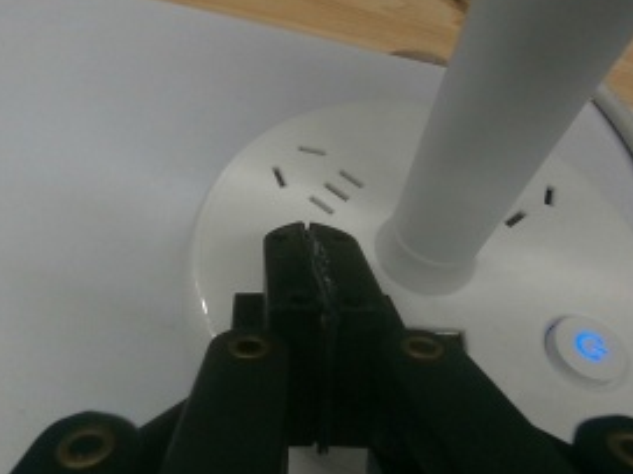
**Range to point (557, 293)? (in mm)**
126 millimetres

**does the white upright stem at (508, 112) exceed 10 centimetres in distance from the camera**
No

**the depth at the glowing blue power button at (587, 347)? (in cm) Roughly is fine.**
12 centimetres

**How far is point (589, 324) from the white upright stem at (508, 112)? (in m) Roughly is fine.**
0.06 metres

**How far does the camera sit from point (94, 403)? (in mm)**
125 millimetres

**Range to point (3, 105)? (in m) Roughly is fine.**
0.18 metres

